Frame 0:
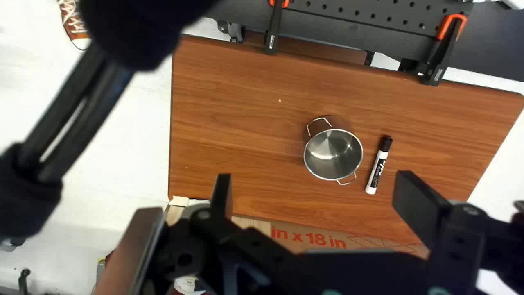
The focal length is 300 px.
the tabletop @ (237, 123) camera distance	21.8 inches
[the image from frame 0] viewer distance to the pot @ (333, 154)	22.5 inches
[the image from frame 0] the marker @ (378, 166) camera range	22.4 inches
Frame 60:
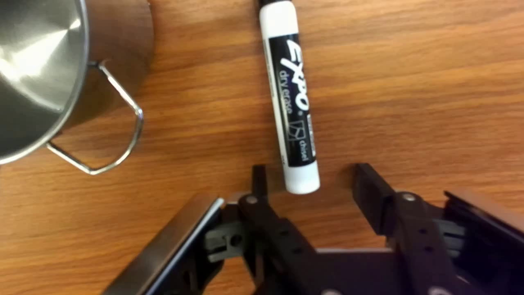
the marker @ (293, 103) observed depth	6.0 inches
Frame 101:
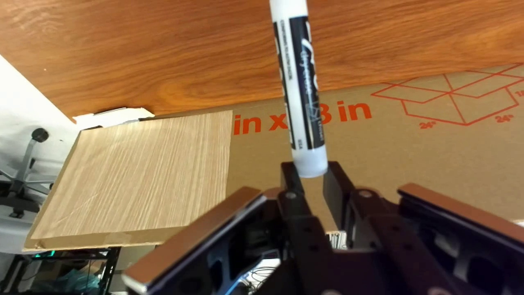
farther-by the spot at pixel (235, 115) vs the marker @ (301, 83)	8.8 inches
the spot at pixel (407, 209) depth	4.9 inches
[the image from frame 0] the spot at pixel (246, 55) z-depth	19.7 inches
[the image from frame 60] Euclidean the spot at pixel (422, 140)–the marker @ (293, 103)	3.1 inches
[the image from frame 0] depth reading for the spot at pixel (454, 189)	23.3 inches
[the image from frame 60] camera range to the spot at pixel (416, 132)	6.7 inches
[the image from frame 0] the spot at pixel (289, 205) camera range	24.9 inches
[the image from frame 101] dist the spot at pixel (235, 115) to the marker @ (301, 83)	9.1 inches
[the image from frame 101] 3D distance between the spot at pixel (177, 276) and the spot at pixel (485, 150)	11.8 inches
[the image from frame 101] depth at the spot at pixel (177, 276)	3.4 inches
